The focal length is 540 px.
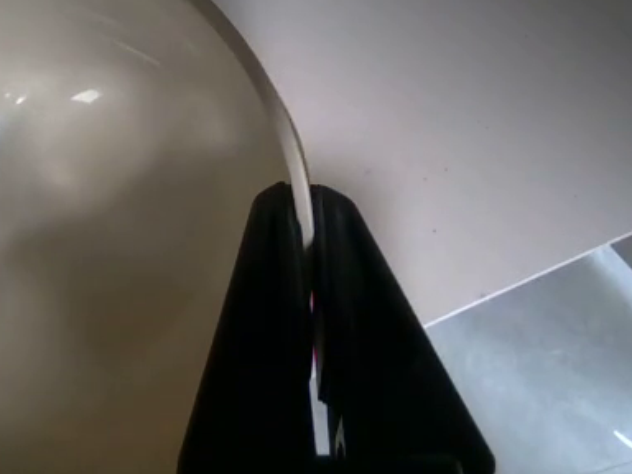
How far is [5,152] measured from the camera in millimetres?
168

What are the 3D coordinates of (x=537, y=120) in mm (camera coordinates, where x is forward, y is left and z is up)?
(188, -73, 39)

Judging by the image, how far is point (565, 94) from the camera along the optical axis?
18.7 centimetres

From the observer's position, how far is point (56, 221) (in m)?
0.173

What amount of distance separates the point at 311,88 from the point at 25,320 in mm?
128

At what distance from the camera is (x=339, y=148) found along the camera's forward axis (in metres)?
0.200

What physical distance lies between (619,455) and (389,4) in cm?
53.0

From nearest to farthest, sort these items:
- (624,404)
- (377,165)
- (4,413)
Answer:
1. (4,413)
2. (377,165)
3. (624,404)

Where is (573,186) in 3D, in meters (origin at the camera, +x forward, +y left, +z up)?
(0.186, -0.084, 0.017)

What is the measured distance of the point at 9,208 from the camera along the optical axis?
0.170 metres

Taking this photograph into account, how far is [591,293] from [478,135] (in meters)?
0.433

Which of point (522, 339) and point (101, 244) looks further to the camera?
point (522, 339)

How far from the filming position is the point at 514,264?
189mm

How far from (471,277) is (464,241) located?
1.3 cm

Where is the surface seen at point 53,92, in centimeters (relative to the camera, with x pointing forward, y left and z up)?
(16.5, 8.5, 4.7)

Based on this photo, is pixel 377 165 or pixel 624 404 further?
pixel 624 404

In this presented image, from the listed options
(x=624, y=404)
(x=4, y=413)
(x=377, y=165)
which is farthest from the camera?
(x=624, y=404)

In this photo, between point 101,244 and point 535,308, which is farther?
point 535,308

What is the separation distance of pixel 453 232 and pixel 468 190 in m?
0.016

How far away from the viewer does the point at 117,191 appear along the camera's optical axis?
0.173 meters

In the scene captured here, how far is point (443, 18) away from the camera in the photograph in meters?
0.196

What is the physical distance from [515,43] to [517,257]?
0.241 feet

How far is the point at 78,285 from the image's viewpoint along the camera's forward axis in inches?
6.75
